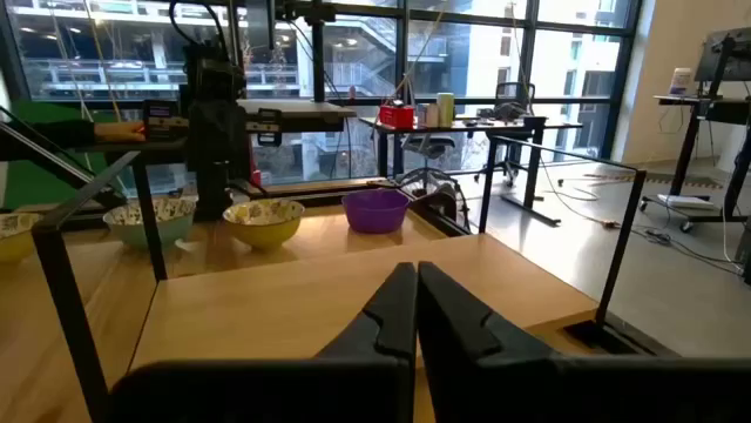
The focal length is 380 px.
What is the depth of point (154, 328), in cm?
31.9
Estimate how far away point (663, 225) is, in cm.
285.9
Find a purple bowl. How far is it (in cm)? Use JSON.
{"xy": [377, 215], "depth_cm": 62.5}
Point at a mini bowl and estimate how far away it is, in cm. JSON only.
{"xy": [17, 222], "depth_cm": 54.7}
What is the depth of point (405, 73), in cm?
339.5
